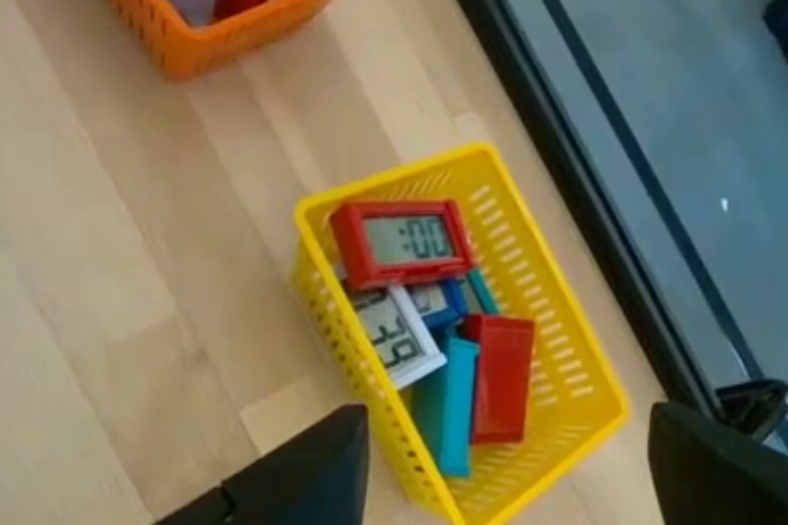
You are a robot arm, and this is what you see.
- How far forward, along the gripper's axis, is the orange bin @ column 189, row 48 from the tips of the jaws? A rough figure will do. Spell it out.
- nineteen centimetres
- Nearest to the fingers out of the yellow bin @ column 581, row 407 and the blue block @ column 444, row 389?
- the blue block
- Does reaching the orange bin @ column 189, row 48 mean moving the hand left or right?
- left
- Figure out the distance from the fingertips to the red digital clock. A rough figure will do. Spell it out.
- eighteen centimetres
